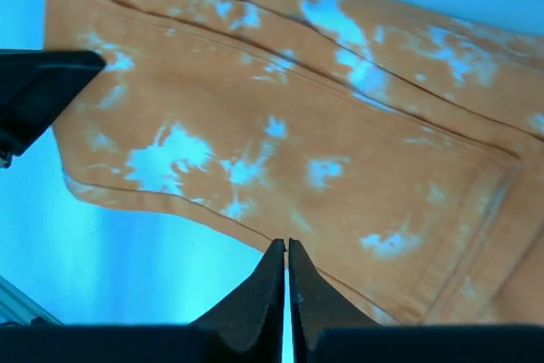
Prompt: i need the depth for the trousers at (325, 135)
Measure in centimeters. Use a full sentence.
Response: The estimated depth of the trousers at (325, 135) from the camera is 28.6 centimetres.

Prompt: How far sideways must you move the gripper to be aligned with the trousers at (325, 135), in centimeters? Use a full sentence.
Response: The TCP must translate sideways to align with the trousers at (325, 135), by 2.6 centimetres to the right.

